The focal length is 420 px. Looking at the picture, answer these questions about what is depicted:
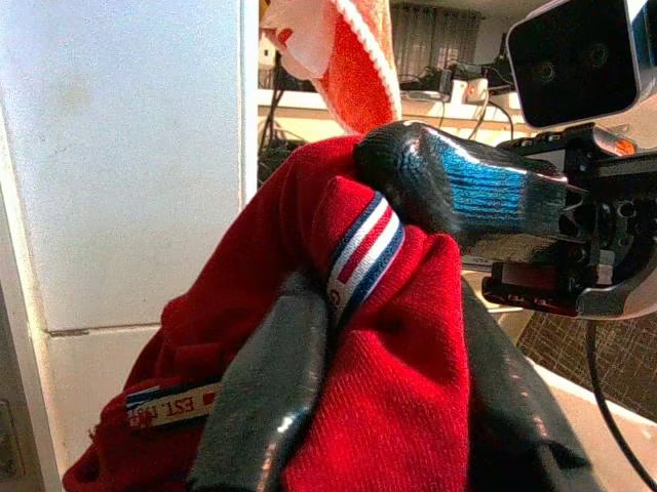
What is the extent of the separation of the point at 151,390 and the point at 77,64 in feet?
0.552

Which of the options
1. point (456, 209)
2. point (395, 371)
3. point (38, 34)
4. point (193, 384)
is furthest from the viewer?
point (38, 34)

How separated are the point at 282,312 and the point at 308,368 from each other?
1.4 cm

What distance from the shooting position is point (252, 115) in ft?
0.789

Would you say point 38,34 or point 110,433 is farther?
point 38,34

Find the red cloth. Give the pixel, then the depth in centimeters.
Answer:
[390,410], 5.5 centimeters

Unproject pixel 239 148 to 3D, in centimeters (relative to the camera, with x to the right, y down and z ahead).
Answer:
(-5.3, -5.6, 24.2)

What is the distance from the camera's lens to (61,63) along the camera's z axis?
0.645 ft

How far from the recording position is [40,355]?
0.225m

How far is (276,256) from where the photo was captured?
104mm

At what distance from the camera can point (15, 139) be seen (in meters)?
0.197

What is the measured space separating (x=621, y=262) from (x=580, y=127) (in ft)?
0.140

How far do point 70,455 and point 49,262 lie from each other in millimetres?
119

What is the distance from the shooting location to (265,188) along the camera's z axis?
0.104 m

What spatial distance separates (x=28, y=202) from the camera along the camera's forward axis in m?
0.205

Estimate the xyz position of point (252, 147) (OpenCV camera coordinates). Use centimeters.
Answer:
(-4.7, -5.8, 24.6)

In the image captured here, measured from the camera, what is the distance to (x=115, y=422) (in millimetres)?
114
